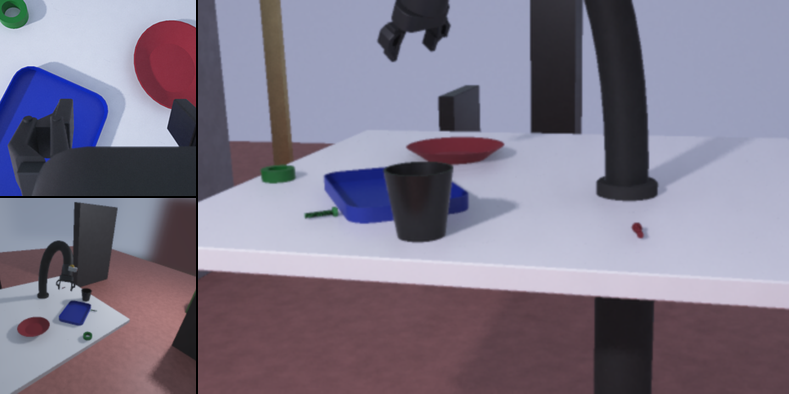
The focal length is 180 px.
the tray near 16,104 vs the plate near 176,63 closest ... tray
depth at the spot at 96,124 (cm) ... 32.7
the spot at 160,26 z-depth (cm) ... 36.5
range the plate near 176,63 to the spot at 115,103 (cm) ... 15.2
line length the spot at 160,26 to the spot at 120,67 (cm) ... 11.2
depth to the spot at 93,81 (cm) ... 34.2
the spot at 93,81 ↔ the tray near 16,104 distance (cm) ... 14.3
